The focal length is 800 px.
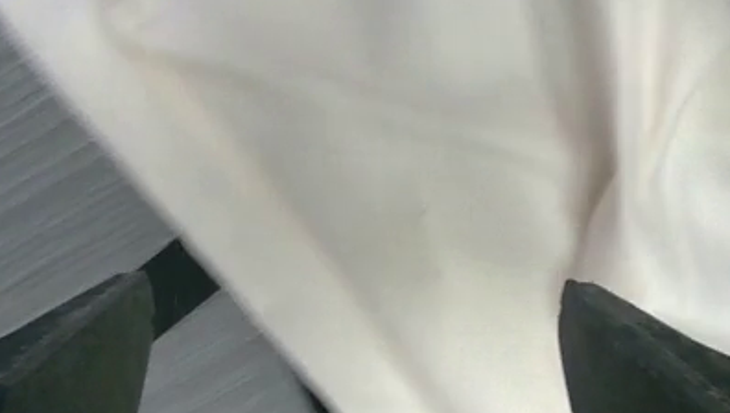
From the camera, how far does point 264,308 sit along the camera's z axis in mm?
259

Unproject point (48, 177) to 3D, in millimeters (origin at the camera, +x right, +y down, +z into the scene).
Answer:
(-118, -11, 298)

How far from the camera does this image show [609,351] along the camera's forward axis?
0.124 m

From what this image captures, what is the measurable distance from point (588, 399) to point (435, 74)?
86 millimetres

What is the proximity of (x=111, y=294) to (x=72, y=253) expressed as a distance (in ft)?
0.592

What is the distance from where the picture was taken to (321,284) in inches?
9.81

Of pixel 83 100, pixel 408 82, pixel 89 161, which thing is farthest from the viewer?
pixel 89 161

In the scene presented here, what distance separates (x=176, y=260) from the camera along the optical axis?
300 millimetres

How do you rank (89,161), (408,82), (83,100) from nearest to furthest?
1. (408,82)
2. (83,100)
3. (89,161)

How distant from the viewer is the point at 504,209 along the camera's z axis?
201 mm

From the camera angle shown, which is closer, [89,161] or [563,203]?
[563,203]

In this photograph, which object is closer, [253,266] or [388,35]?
[388,35]

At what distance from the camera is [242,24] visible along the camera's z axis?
0.639ft

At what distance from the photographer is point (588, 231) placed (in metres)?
0.200

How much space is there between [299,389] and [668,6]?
0.200 meters

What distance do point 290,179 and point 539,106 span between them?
0.067 meters

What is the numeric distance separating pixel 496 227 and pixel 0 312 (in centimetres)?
20.3

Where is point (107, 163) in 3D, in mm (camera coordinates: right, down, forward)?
(-96, -16, 297)

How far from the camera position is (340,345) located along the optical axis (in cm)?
25.9

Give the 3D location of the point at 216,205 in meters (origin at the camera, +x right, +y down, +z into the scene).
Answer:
(-0.045, 0.000, 0.244)

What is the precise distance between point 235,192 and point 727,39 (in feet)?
0.455

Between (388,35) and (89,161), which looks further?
(89,161)

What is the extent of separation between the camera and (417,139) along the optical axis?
192 mm
